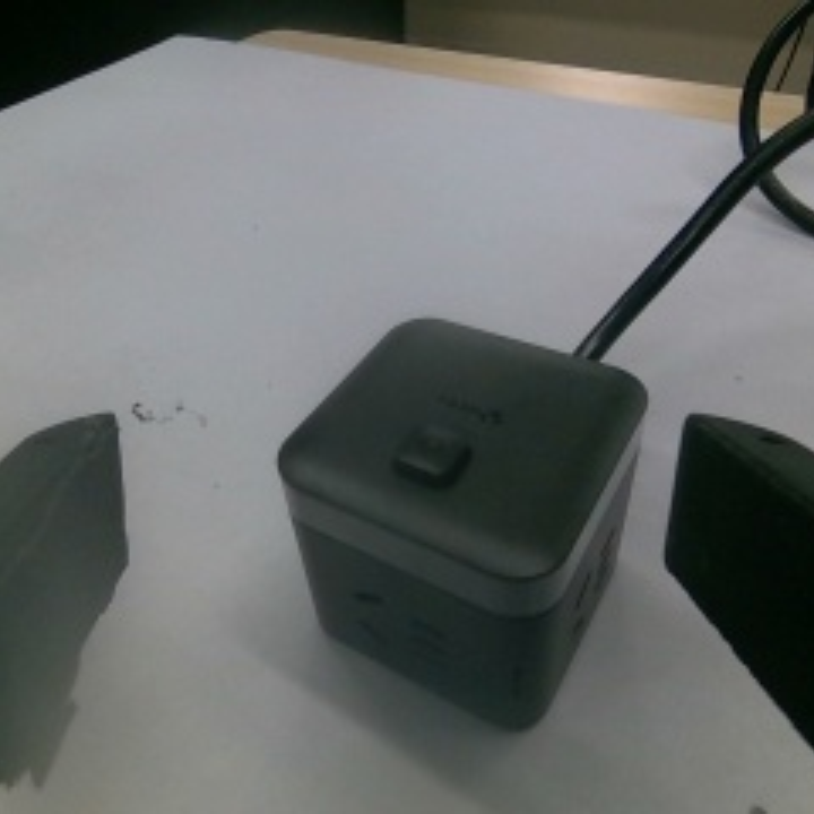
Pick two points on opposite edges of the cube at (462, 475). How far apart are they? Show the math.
Actual span ≈ 7.8 cm
Edge pixels: (378, 659), (525, 342)
Apparent span = √((525 − 378)² + (659 − 342)²) = 349 px
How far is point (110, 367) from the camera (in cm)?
27.4
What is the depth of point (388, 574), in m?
0.142
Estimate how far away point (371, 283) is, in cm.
29.5
